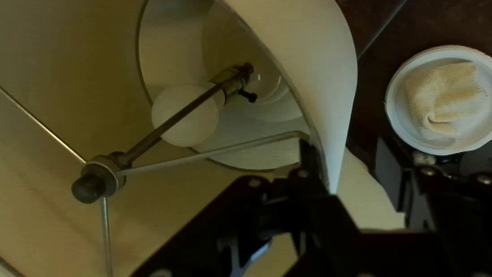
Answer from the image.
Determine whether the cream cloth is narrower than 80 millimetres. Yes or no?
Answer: no
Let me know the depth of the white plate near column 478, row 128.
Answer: Close to 745 millimetres.
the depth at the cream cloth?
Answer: Looks like 710 millimetres.
